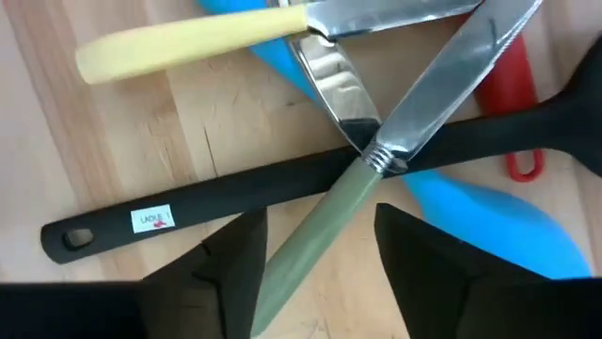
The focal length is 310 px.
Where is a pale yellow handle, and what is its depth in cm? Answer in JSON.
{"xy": [188, 42], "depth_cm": 12.6}
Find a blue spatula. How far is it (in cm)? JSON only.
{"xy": [490, 211], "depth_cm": 14.2}
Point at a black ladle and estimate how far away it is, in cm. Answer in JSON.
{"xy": [282, 193], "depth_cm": 14.9}
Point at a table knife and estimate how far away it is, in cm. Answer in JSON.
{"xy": [320, 241], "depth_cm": 12.5}
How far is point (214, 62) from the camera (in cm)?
15.3
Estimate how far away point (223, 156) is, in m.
0.158
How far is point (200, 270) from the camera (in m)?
0.063
